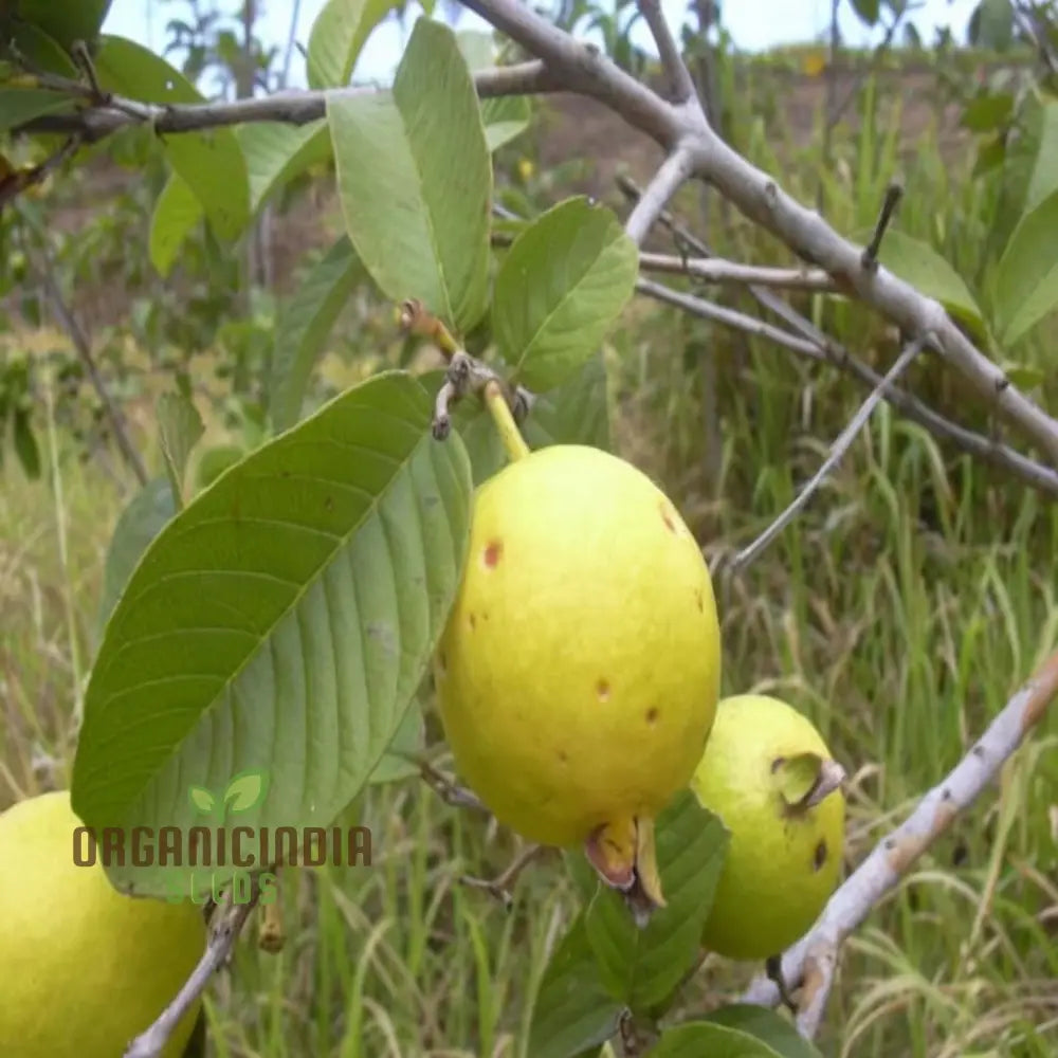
Input: What's the range from the camera to the green guava leaf at (279, 625)?
Output: 32.9 cm
Input: Can you estimate how far the green guava leaf at (279, 625) is from the small guava fruit at (580, 657)?
Output: 5.6 cm
Input: How much further away from here is point (427, 69) than the small guava fruit at (580, 657)?
Output: 7.5 cm
Input: Please report the distance between the lens and point (536, 330).
Output: 37.4 cm
Input: How distant is point (536, 330) from point (467, 619)?
Output: 7.7 cm
